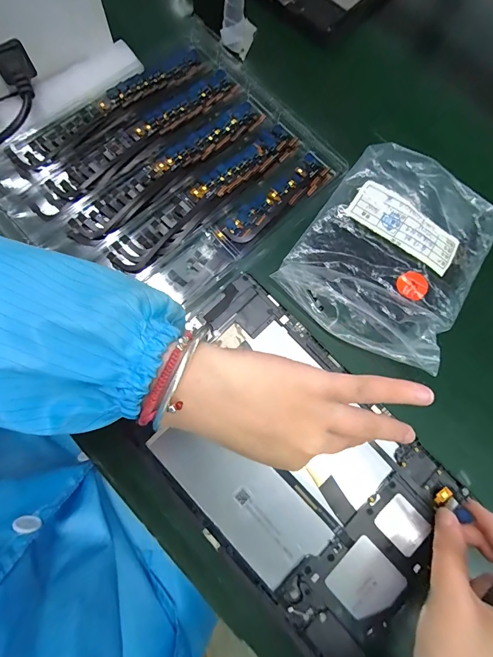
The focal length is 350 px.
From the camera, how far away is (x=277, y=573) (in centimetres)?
23.6

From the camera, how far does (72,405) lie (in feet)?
0.524

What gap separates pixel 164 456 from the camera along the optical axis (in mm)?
246

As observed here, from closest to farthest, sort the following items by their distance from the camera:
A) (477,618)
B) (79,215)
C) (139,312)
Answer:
(139,312)
(477,618)
(79,215)

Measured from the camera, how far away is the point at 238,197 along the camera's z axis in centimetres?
30.4

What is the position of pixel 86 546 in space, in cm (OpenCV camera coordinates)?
(-13.3, 17.9, 28.6)

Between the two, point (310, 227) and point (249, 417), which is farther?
point (310, 227)

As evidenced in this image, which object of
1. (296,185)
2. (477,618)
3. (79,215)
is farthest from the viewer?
(296,185)

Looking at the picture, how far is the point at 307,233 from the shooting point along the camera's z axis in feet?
0.986

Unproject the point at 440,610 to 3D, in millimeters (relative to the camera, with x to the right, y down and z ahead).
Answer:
(111, 162, 210)

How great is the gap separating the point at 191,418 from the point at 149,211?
0.634ft

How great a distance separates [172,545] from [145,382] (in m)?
0.166

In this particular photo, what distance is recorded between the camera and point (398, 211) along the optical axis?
293 millimetres

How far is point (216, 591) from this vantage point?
25.7cm

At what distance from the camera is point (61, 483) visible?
302 mm

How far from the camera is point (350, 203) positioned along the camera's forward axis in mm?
297

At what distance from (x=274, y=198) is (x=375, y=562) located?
292mm

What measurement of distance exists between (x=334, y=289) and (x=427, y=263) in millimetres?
91

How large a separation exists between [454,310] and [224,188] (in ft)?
0.722

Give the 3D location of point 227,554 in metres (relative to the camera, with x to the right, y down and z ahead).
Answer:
(-0.013, 0.153, 0.239)

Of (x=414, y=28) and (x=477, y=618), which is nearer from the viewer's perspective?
(x=477, y=618)

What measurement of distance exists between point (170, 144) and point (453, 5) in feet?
2.794

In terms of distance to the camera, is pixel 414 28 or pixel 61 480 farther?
pixel 414 28
